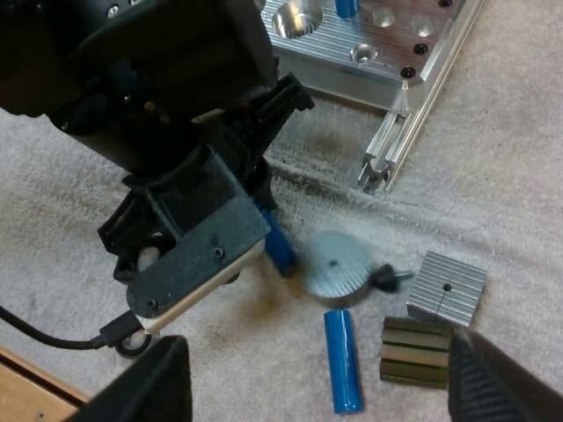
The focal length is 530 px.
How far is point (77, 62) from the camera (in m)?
0.226
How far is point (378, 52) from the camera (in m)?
0.390
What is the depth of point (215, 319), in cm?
39.1
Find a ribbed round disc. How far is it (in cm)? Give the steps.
Pixel: (339, 264)
Edge pixels: (304, 265), (372, 265)
Apparent span = 372 - 304 = 68 px
Physical span ≈ 4.8 cm
Depth = focal length × physical span / apparent span = 530 × 4.8 / 68 = 37.4 cm
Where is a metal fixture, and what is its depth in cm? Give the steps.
Pixel: (449, 286)
Edge pixels: (437, 319), (457, 260)
Apparent span = √((457 - 437)² + (319 - 260)²) = 62 px
Physical span ≈ 4.1 cm
Depth = focal length × physical span / apparent span = 530 × 4.1 / 62 = 35.0 cm
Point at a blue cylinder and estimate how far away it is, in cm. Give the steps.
Pixel: (347, 397)
Edge pixels: (329, 362), (354, 359)
Apparent span = √((354 - 329)² + (362 - 359)²) = 25 px
Physical span ≈ 1.7 cm
Depth = focal length × physical span / apparent span = 530 × 1.7 / 25 = 36.0 cm
